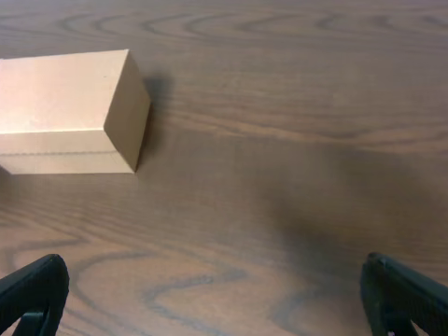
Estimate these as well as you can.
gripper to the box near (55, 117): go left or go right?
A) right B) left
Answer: B) left
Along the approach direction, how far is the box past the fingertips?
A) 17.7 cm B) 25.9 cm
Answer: B) 25.9 cm
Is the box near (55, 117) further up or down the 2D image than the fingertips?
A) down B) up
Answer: B) up
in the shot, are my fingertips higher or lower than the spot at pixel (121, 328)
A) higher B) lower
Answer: A) higher
